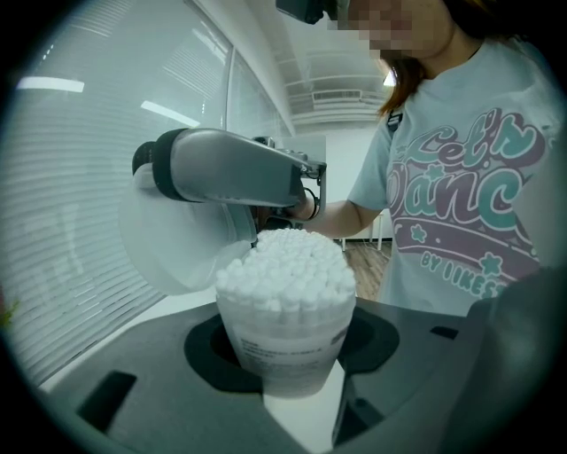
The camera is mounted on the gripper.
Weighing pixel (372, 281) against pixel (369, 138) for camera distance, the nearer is pixel (372, 281).
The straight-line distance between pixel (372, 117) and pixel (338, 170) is 1.3 m.
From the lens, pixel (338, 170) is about 2.5 m away.
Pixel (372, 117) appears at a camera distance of 2.0 m.
